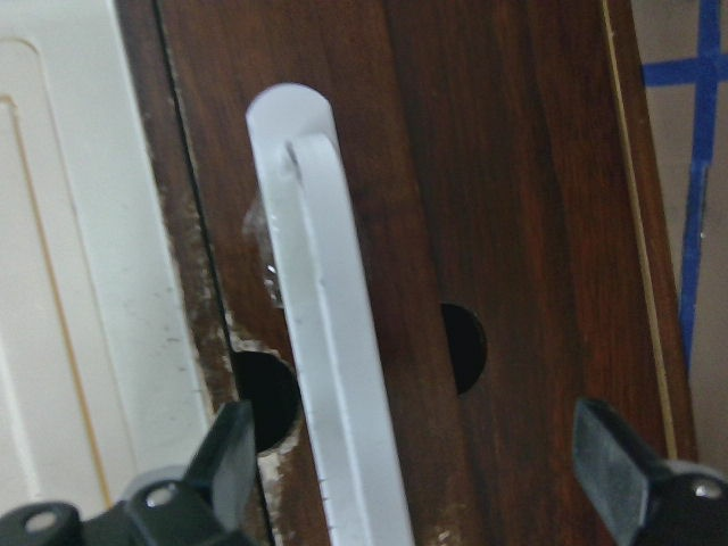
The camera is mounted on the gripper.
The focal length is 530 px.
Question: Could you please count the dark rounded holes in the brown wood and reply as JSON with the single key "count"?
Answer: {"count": 2}

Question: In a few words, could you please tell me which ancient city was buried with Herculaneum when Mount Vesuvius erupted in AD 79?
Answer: The city of Pompeii

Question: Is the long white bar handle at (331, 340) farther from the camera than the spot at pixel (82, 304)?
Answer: no

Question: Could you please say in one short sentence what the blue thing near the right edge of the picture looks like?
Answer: It looks like crossed strips of blue tape.

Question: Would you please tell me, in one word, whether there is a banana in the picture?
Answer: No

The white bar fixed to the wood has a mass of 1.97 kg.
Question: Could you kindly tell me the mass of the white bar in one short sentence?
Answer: The white bar has a mass of 1.97 kg.

